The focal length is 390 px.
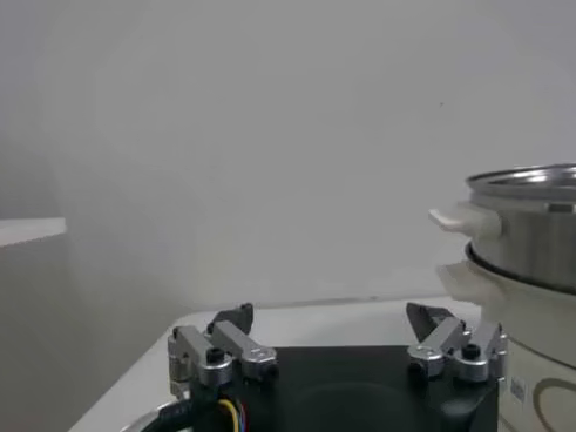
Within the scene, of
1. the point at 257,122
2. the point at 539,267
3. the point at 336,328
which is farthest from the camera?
the point at 257,122

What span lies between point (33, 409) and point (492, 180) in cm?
94.3

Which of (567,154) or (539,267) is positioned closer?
(539,267)

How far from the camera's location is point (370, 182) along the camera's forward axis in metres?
0.640

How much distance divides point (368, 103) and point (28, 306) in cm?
73.7

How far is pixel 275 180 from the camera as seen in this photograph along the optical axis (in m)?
0.660

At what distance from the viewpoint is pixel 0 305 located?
77.0 centimetres

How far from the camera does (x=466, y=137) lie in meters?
0.607

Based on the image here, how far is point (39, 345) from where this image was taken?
77.6 cm

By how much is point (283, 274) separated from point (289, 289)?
3.0 centimetres

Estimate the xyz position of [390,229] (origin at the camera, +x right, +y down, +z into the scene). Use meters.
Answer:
(0.175, 0.023, 0.649)

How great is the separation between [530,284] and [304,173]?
17.24 inches

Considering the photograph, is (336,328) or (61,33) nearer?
(336,328)

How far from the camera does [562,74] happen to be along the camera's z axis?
57.2cm

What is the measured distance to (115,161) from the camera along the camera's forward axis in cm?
68.9

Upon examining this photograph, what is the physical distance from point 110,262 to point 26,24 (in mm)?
424

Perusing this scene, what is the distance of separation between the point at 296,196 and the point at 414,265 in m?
0.237

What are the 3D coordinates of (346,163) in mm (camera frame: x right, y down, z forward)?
(99, -87, 640)

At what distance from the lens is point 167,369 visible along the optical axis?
510mm

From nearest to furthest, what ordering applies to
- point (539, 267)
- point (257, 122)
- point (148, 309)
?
1. point (539, 267)
2. point (257, 122)
3. point (148, 309)

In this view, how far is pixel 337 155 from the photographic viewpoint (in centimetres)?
63.9

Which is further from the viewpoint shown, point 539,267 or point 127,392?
point 127,392

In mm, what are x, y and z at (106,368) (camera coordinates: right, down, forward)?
(-354, 296, 766)
